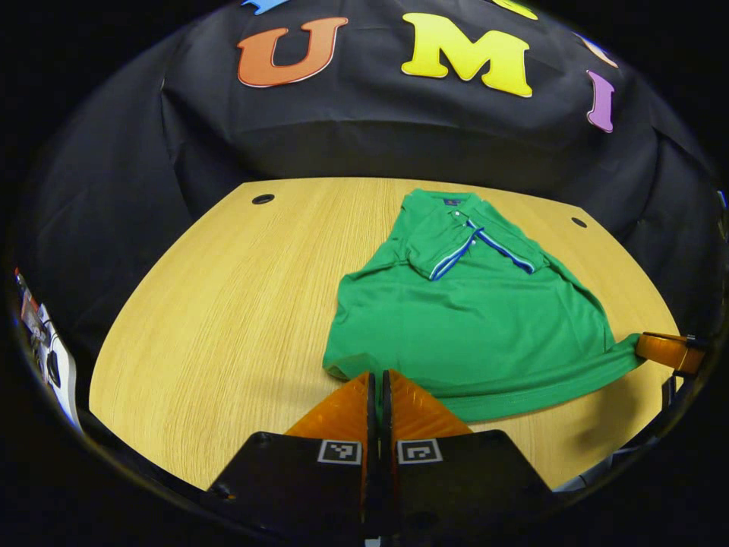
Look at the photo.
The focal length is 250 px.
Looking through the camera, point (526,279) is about 0.279m away.
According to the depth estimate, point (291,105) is 0.447m from the camera.
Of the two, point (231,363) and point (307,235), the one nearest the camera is point (231,363).
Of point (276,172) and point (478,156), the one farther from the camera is point (276,172).
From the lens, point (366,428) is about 0.083m away.
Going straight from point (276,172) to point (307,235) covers 0.363m.
